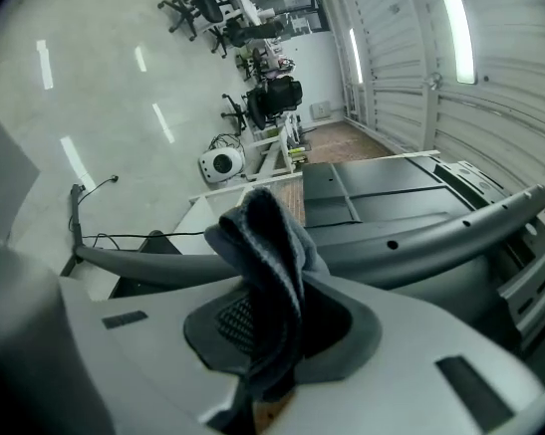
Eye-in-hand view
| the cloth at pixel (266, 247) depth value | 3.1 in |
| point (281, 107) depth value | 78.9 in |
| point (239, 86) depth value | 91.6 in |
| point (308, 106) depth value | 154.1 in |
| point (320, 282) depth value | 3.3 in |
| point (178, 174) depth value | 43.7 in |
